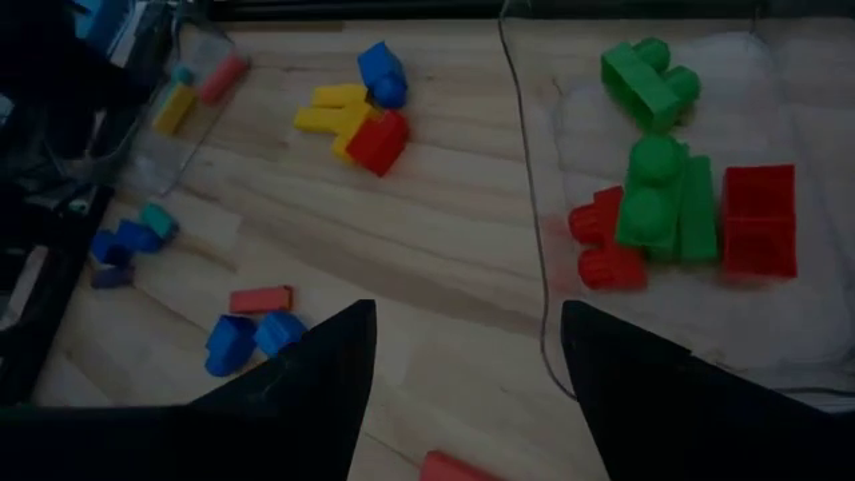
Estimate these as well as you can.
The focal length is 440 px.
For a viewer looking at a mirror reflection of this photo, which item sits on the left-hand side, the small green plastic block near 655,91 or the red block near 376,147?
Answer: the small green plastic block
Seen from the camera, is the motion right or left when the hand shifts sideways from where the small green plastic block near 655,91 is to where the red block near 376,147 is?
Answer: left
